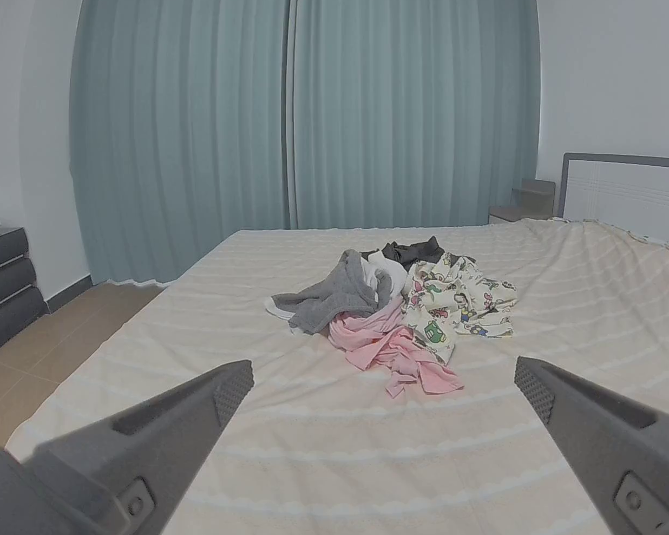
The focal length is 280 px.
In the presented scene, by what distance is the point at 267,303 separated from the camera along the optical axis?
0.712 meters

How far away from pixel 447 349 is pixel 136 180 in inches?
78.01

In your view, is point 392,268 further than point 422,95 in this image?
No

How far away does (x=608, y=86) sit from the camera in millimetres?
844

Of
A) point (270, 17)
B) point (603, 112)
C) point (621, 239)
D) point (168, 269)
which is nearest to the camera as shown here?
point (621, 239)

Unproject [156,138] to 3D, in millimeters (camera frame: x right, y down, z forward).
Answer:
(-1132, -748, 1499)

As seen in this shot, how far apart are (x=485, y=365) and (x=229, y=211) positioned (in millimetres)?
1604

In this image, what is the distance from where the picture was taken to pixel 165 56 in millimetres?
1305

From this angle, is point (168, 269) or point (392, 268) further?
point (168, 269)

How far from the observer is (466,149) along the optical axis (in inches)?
61.35

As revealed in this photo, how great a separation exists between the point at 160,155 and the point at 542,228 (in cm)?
222.3

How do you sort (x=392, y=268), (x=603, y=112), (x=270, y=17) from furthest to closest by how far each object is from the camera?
(x=270, y=17) > (x=603, y=112) > (x=392, y=268)

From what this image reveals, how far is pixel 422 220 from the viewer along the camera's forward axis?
172.1 centimetres

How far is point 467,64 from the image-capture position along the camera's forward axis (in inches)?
52.99

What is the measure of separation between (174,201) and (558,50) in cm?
270.7

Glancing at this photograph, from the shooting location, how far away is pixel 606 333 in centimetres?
44.9

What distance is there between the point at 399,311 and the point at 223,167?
4.740ft

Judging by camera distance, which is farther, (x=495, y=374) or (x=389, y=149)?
(x=389, y=149)

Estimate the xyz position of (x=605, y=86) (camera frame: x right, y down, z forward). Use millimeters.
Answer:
(1443, -944, 864)

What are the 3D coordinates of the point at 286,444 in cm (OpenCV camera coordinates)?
(-7.3, 24.6, 36.6)

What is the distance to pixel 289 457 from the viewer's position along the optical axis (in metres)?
0.344

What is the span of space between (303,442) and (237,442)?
0.300ft

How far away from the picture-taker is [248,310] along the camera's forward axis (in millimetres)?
722
